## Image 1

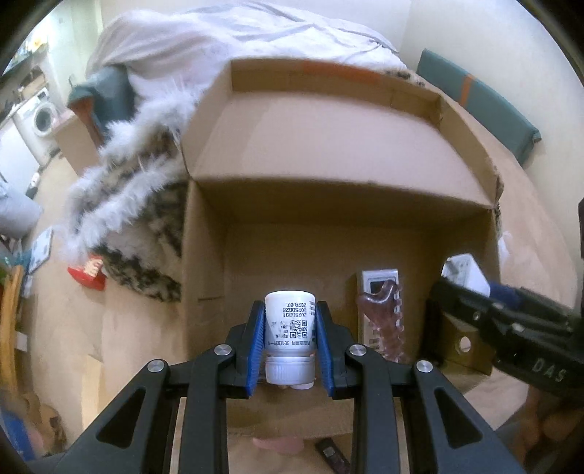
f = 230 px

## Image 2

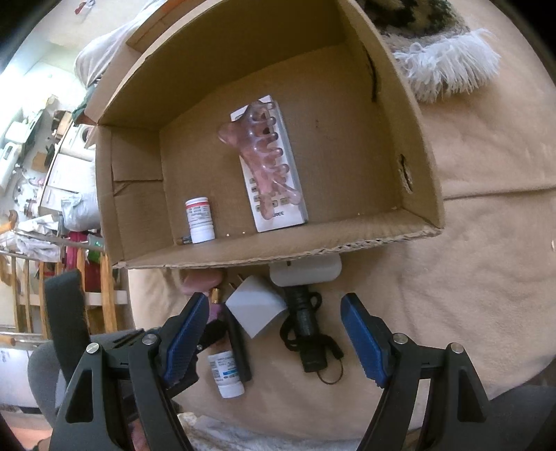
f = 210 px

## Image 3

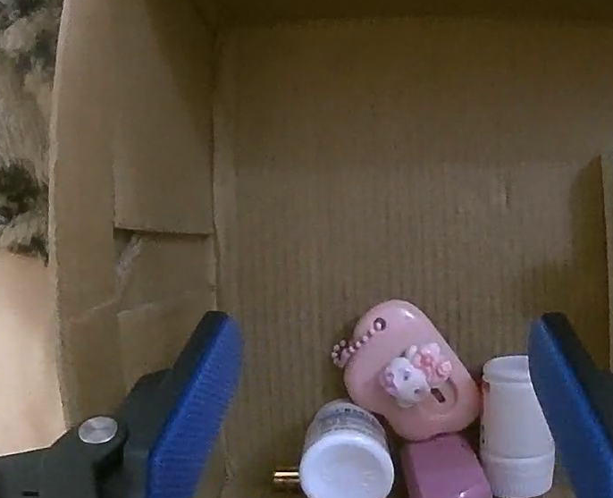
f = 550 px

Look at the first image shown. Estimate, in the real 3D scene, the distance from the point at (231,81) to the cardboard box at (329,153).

I get 6.8 inches.

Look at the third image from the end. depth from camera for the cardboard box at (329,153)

Maybe 6.3 inches.

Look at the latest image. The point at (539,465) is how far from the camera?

Depth: 6.5 inches.

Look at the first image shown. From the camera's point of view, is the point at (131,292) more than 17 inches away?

No.

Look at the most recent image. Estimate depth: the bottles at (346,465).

Close to 5.9 inches.

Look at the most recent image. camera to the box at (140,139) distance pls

Its depth is about 5.3 inches.

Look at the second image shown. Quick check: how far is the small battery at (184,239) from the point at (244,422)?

9.4 inches or so.

